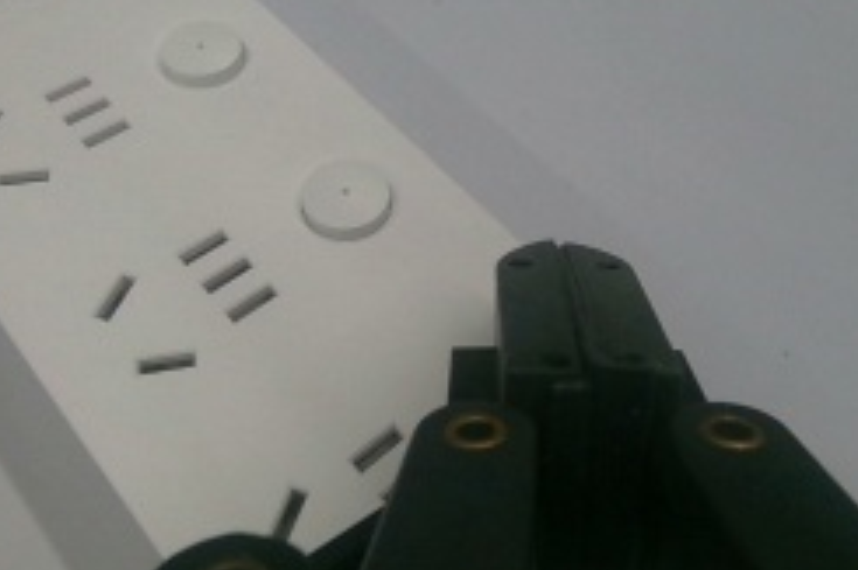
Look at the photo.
Input: Of the round button located at (344, 190) and the white power strip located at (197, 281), how many sit further left in the photo than the white power strip: one or none?
Output: None
Input: A pointer held at the white power strip should indicate the round button located at (344, 190). Which way in the image does it aim horizontally, left or right?
Output: Right
